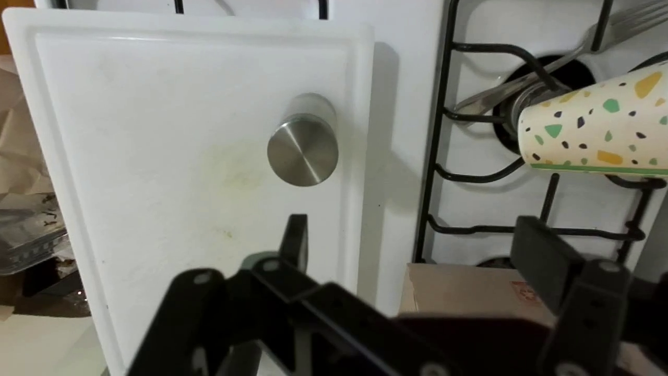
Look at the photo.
For my lab report, what is the width of the round silver metal lid @ (302, 148)? -> approx. 4.5 cm
Along the viewing direction, how far away is the round silver metal lid @ (302, 148)? -> approx. 23.5 cm
